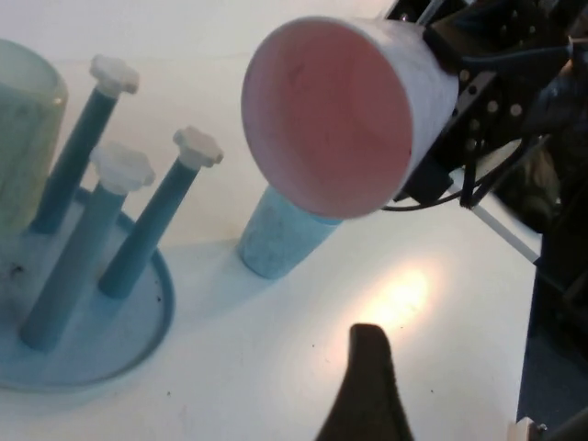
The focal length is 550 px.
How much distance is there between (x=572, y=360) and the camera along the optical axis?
2.311 metres

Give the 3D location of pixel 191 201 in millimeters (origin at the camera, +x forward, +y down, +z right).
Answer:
(586, -27, -105)

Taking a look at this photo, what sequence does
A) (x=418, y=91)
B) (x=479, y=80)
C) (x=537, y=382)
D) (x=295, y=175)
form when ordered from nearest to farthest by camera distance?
(x=418, y=91) < (x=295, y=175) < (x=479, y=80) < (x=537, y=382)

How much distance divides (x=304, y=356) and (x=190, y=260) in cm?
13.7

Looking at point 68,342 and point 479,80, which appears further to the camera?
point 68,342

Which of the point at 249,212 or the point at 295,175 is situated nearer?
the point at 295,175

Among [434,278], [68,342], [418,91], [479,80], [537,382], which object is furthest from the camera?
[537,382]

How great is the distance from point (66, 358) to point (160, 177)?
0.847ft

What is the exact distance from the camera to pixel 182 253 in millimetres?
516

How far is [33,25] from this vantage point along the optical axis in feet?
1.823

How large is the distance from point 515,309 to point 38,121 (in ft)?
2.444

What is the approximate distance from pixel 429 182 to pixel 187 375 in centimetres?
22.8

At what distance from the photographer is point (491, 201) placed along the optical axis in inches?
44.55

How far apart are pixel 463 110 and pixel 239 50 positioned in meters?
0.652

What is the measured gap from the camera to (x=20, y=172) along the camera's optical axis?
322 mm

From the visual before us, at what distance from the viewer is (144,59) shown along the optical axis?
0.730 meters

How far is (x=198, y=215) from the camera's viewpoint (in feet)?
1.887

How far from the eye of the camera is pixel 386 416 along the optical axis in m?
0.078

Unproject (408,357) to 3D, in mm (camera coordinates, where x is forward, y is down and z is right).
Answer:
(595, 139, 125)

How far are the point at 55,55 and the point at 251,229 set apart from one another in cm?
29.1

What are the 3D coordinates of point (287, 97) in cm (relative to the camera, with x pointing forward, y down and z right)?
(26.3, -6.2, -0.2)

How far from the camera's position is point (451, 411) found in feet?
1.861
